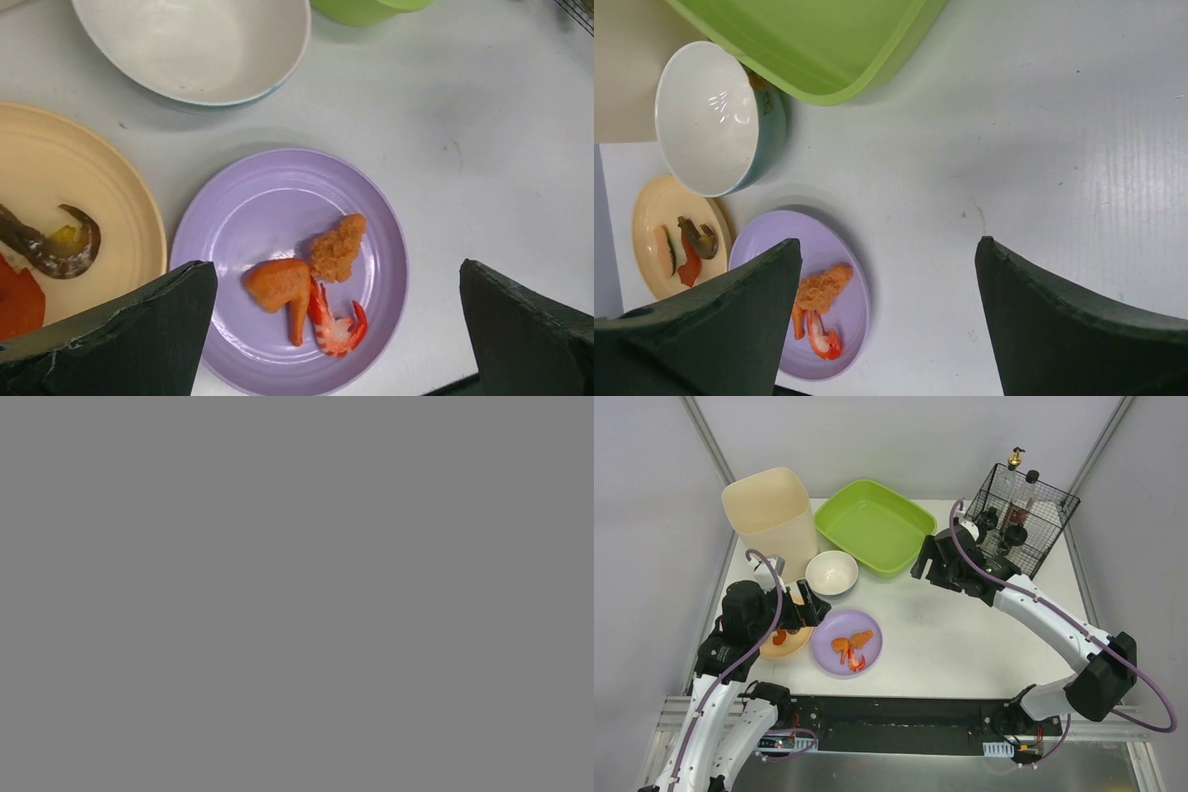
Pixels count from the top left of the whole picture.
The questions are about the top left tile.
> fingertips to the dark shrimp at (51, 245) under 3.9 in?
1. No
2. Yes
1. No
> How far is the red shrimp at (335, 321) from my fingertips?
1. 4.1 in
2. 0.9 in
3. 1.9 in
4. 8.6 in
4. 8.6 in
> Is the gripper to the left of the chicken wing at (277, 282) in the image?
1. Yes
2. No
2. No
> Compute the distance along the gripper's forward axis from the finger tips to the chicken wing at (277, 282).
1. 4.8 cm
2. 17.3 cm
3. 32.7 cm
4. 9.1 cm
4. 9.1 cm
